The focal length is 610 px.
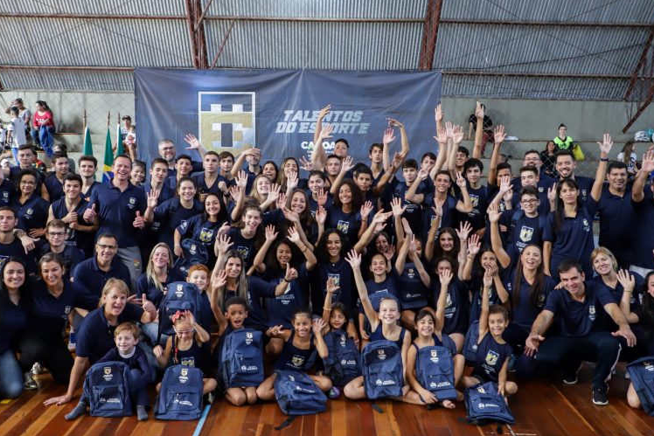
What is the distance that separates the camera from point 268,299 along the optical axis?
6723 millimetres

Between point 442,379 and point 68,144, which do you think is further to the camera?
point 68,144

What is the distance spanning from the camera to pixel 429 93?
10.7 meters

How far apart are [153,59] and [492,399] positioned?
47.9 feet

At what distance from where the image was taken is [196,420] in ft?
17.5

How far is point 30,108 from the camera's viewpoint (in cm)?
1788

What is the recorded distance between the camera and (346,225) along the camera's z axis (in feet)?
23.8

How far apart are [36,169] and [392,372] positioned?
5.62 meters

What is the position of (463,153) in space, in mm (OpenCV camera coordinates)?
(1867, -884, 8324)

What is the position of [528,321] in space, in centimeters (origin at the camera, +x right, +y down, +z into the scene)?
(210, 109, 640)

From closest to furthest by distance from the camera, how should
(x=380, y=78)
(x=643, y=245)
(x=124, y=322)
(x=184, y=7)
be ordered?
(x=124, y=322), (x=643, y=245), (x=380, y=78), (x=184, y=7)

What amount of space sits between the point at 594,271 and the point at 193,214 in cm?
461

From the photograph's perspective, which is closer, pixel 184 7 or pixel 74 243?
pixel 74 243

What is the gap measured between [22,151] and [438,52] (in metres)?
12.0

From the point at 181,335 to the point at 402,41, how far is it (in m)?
12.9

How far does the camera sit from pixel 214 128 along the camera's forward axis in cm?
1053

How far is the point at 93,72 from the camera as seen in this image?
57.5 feet

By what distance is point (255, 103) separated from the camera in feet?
34.7

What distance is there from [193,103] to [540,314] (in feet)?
22.5

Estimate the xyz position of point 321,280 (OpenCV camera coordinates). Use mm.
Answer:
(-65, 701, 6880)

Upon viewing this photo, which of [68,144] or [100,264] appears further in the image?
[68,144]

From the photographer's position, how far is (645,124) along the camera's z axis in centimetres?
1801

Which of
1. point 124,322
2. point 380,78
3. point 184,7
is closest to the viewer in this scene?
point 124,322
